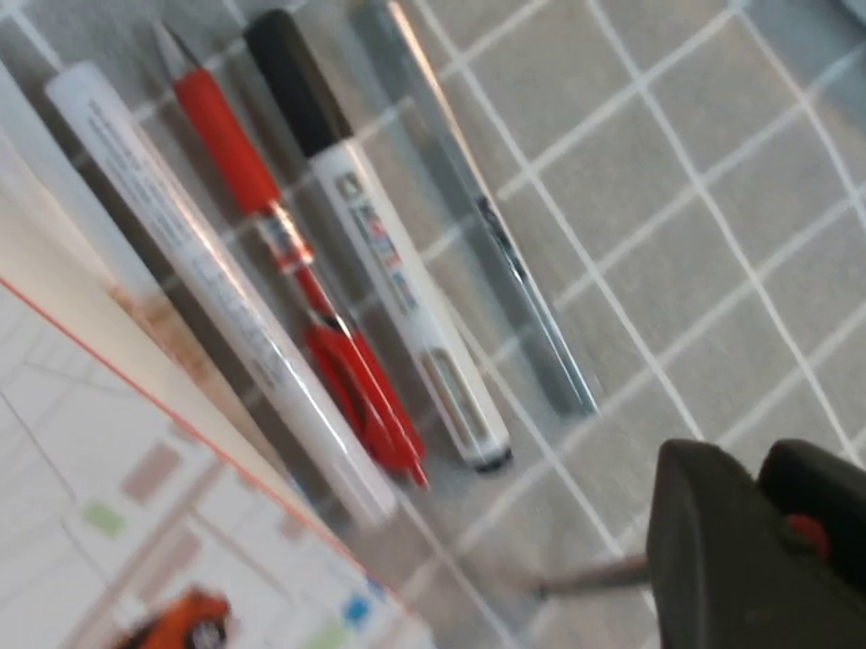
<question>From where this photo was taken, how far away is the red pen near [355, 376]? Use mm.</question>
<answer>240 millimeters</answer>
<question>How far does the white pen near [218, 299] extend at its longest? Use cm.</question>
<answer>15 centimeters</answer>
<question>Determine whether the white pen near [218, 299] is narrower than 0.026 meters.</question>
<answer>Yes</answer>
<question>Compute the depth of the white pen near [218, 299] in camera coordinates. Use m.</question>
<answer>0.22 meters</answer>
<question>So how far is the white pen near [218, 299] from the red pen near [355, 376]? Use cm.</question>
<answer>4 centimeters</answer>
